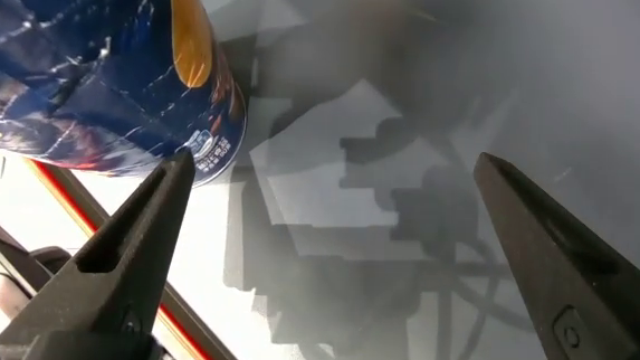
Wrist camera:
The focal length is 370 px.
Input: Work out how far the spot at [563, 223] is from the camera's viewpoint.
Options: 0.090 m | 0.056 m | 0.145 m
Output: 0.090 m
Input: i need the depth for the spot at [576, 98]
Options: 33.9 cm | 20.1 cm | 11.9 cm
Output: 20.1 cm
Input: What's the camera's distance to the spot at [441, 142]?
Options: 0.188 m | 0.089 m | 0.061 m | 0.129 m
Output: 0.188 m
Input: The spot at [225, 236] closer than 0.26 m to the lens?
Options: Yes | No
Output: Yes
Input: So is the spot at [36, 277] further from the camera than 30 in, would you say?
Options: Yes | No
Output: No
